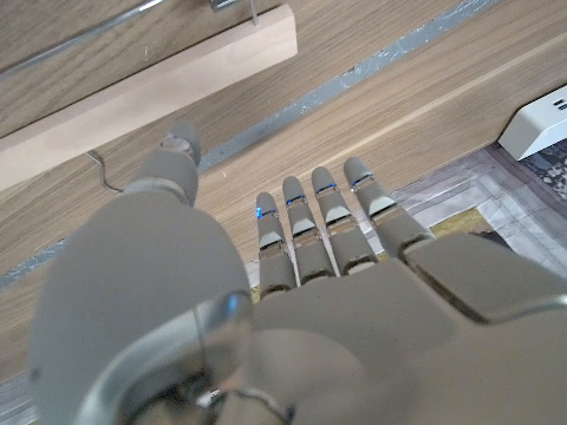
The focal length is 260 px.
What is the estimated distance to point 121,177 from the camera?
240mm

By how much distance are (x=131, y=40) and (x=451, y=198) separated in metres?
0.48

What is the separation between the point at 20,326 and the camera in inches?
15.14

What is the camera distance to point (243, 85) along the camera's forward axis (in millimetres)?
216

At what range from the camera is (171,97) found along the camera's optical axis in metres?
0.18

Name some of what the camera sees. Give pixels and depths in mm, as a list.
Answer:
- pale strip (109,112): 175 mm

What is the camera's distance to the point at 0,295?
309 millimetres

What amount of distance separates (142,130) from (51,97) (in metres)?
0.06

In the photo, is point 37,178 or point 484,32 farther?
point 484,32

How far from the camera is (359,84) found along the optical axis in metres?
0.26

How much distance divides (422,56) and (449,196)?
26.8 cm

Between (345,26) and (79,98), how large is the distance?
20.3cm

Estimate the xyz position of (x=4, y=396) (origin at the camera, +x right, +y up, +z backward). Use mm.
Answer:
(-632, -382, -547)

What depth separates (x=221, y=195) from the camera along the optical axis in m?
0.32

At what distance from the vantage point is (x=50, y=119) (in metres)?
0.17

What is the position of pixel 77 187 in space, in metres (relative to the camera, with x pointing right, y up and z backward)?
(-0.190, 0.021, -0.231)

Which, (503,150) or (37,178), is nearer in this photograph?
(37,178)

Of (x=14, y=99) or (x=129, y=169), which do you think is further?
(x=129, y=169)
